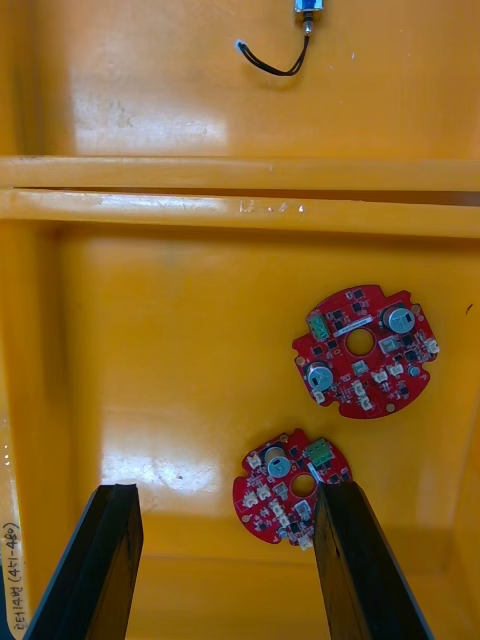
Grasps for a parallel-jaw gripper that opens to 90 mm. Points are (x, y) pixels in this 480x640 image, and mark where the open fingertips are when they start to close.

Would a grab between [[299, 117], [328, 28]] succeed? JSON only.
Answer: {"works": false, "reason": "misses"}

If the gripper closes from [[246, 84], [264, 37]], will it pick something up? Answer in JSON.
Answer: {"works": true}

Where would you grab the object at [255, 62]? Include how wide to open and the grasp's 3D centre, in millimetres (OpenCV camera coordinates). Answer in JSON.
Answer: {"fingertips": [[254, 90], [272, 45]], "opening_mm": 27, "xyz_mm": [20, -146, 235]}

